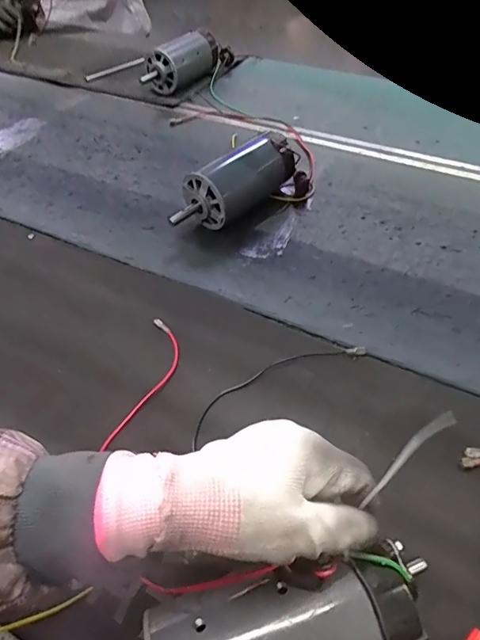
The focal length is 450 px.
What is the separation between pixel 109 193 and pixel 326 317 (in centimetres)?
40.8

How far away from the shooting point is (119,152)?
30.90 inches

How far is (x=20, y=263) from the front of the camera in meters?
0.562

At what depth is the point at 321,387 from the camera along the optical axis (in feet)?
1.421

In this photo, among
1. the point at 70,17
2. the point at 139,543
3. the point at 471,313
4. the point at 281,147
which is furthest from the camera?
the point at 70,17

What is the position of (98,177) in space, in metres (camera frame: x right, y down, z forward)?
(-0.232, -0.234, 0.737)

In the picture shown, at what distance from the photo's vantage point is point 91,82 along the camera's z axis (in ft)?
3.305

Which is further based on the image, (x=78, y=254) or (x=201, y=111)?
(x=201, y=111)

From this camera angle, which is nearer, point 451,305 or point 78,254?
point 451,305

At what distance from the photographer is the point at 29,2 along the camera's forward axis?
121.0 centimetres

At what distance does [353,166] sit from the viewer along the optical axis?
0.737 metres

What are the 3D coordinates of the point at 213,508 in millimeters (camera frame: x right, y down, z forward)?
(-13, 91, 217)

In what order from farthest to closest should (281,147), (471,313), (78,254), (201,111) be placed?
(201,111) > (281,147) > (78,254) > (471,313)

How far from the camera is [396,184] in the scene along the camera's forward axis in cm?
69.6

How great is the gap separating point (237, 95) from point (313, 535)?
0.912 meters

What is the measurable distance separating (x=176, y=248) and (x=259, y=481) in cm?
42.0

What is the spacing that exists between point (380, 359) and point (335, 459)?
23.9 cm

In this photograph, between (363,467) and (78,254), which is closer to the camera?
(363,467)

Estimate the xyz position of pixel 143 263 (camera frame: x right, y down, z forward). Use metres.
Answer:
(-0.122, -0.072, 0.570)

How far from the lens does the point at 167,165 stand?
761 millimetres

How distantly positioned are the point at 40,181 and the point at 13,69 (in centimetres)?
54.7

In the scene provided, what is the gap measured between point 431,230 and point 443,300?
0.137m

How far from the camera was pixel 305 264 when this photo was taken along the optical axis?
57.8 cm
